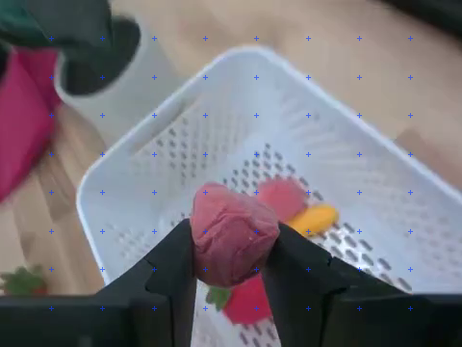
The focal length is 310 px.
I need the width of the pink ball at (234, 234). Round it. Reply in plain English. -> That'd be about 1 inch.
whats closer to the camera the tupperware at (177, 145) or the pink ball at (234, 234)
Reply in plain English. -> The nearer one is the pink ball.
